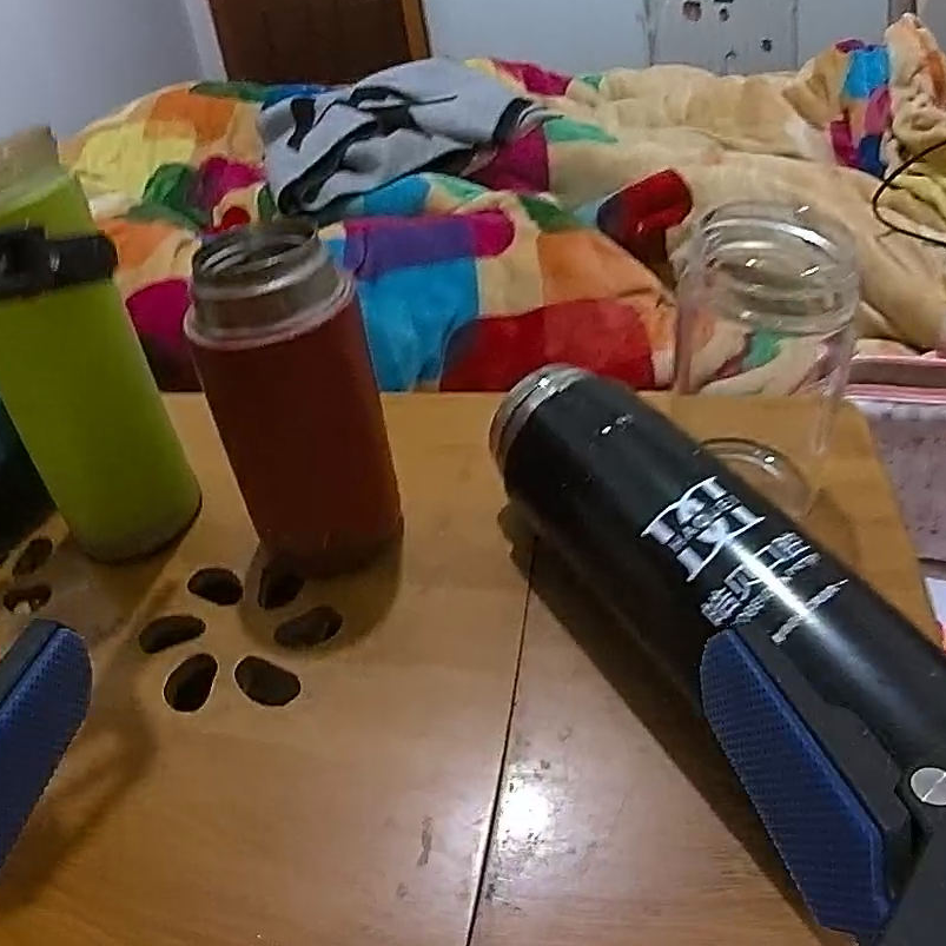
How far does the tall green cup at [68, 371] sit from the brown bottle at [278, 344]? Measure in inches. Estimated: 3.7 inches.
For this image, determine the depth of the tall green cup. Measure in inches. I'd say 10.0 inches.
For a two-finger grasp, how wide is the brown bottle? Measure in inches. Around 2.2 inches across.
